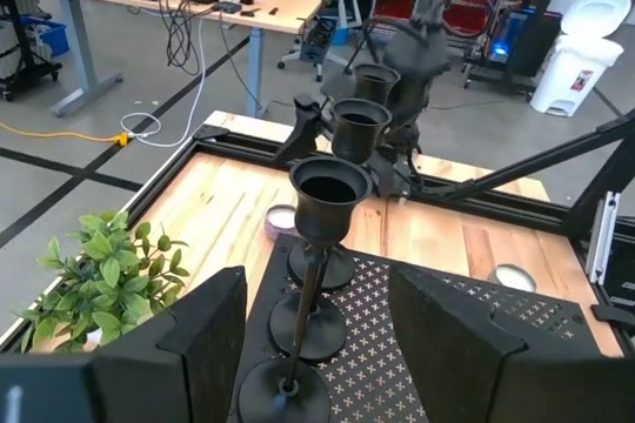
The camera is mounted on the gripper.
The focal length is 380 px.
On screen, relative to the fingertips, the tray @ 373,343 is lower.
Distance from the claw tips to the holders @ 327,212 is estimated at 3.8 centimeters.
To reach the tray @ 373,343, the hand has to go right.
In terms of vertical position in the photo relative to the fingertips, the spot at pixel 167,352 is further down.
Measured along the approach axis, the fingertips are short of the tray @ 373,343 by 17.6 centimeters.
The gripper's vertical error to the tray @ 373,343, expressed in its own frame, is 16.3 centimeters down.
